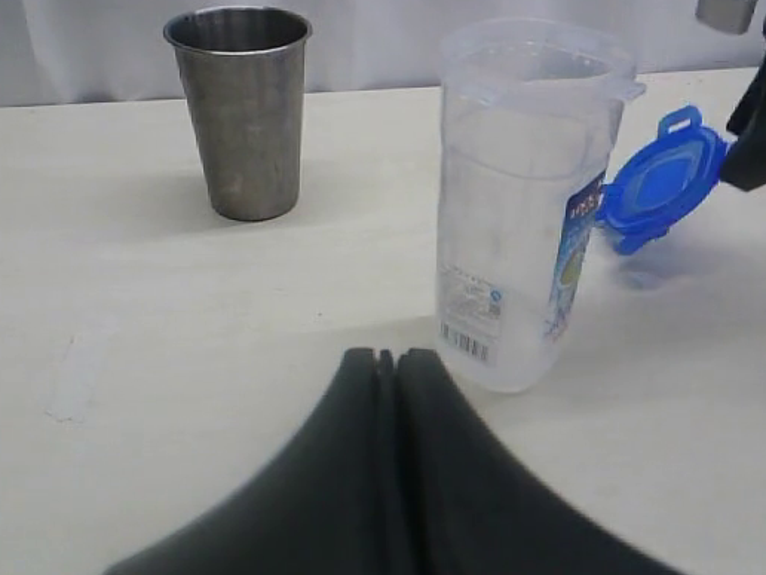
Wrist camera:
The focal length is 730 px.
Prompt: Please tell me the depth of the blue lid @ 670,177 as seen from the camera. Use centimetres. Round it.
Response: 41 centimetres

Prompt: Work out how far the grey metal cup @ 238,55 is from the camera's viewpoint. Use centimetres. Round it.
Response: 41 centimetres

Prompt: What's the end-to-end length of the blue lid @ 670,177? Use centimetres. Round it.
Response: 9 centimetres

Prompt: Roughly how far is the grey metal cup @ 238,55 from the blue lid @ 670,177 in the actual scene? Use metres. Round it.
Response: 0.25 metres

